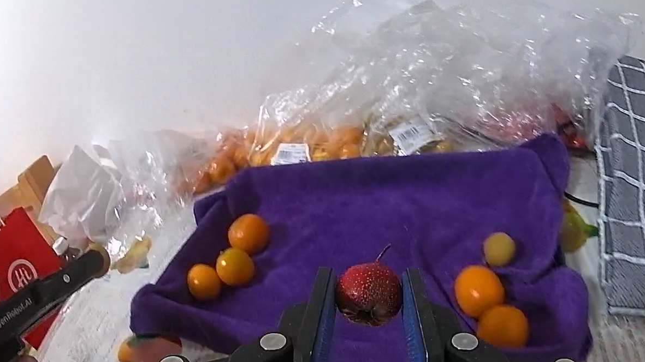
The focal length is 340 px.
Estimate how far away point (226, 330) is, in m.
0.209
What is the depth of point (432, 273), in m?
0.248
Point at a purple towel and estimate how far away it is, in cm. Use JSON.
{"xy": [390, 203], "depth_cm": 32.8}
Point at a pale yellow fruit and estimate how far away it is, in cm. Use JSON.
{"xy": [499, 248], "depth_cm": 22.9}
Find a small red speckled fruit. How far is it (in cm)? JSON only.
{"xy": [369, 290], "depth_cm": 10.9}
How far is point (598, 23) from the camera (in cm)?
27.1
